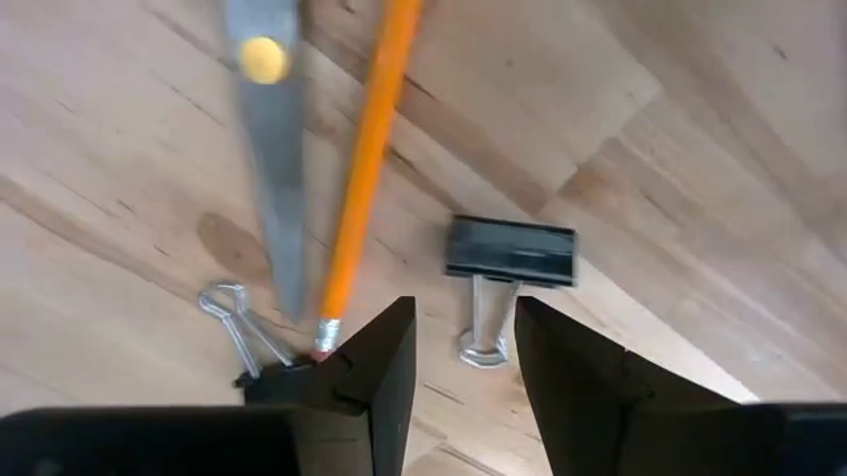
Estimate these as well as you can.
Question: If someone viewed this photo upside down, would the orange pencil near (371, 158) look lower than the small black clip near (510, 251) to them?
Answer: yes

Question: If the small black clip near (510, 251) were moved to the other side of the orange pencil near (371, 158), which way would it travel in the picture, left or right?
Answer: left

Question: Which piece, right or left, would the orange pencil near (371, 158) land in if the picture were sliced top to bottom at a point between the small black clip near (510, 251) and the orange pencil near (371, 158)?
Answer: left

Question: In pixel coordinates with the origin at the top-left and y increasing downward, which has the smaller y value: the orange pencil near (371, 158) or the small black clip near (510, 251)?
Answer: the orange pencil

